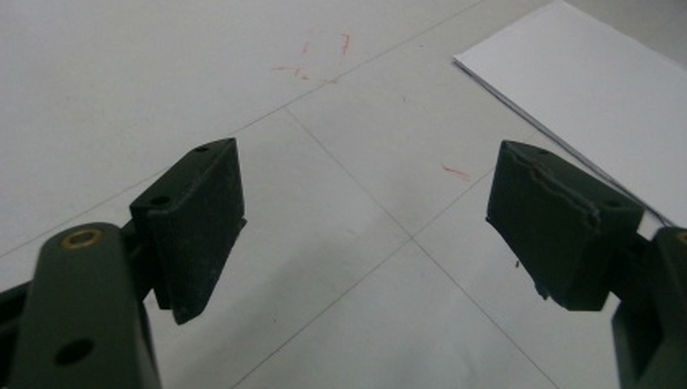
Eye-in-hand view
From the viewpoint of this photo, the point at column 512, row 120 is 18.6 cm away.
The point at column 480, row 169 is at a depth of 16.9 cm.
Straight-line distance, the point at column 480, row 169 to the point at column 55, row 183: 19.0 cm.
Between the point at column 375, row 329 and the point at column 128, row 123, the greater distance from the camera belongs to the point at column 128, row 123.
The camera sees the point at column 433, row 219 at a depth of 15.3 cm.
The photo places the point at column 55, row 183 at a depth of 14.9 cm.
